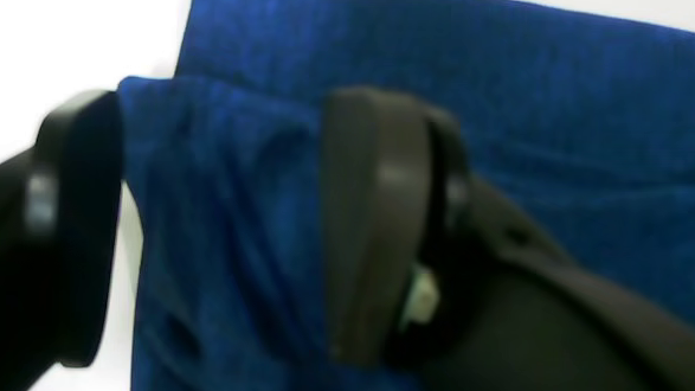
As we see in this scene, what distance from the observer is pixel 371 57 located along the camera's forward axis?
0.497 ft

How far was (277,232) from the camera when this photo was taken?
0.451 feet

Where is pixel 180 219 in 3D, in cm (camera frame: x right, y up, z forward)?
(-3.6, -0.5, 13.5)

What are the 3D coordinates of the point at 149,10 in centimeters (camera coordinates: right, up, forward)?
(-4.9, 4.6, 15.2)

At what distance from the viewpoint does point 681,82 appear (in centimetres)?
15.6

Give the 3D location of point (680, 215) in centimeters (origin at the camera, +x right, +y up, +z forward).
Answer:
(7.2, -0.4, 15.5)

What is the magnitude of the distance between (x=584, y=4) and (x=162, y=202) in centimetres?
10.6

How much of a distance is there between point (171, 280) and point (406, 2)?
83mm

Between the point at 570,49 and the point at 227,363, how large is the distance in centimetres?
10.3

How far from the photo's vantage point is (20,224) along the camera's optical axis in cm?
7.9

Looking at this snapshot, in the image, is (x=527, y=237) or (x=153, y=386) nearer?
(x=527, y=237)

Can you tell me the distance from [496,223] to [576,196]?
68 millimetres

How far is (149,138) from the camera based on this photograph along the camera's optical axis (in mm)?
128

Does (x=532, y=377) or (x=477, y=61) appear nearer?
(x=532, y=377)

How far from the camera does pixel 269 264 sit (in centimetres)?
13.8

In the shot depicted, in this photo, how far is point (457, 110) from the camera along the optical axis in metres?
0.153

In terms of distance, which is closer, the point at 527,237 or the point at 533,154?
the point at 527,237

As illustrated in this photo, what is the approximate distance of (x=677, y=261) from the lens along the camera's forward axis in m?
0.155

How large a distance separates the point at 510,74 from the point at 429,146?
0.235ft

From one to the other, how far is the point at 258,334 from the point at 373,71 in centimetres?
6.5

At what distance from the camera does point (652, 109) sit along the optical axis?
0.156 metres
